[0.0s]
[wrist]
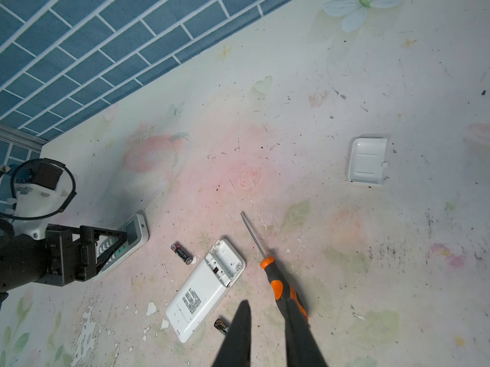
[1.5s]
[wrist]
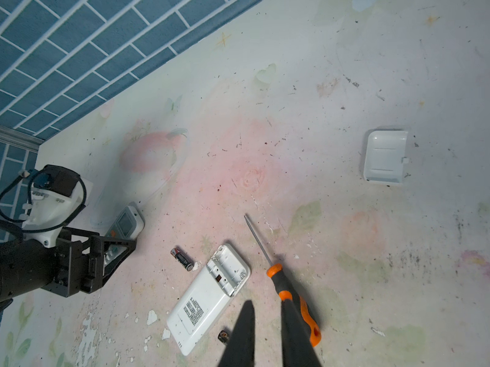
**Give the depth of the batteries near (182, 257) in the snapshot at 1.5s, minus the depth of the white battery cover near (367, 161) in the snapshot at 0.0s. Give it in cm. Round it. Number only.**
4

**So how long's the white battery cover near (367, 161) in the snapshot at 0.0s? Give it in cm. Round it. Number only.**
6

